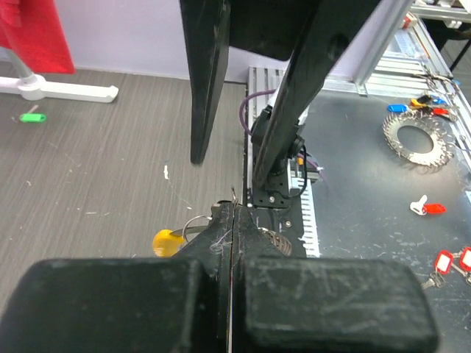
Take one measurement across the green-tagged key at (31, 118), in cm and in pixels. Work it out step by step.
Actual size ≈ 5.1 cm
Opposite edges: (20, 118), (45, 118)
Size in the image = 45 - 20 = 25 px
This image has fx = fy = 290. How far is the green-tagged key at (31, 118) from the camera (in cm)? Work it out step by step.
Depth = focal length × actual size / size in the image = 290 × 5.1 / 25 = 59.2 cm
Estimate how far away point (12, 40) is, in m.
0.458
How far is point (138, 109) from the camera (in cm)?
64.3
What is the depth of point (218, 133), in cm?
62.7
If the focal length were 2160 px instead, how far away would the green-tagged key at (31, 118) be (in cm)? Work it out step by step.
Depth = focal length × actual size / size in the image = 2160 × 5.1 / 25 = 440.6 cm
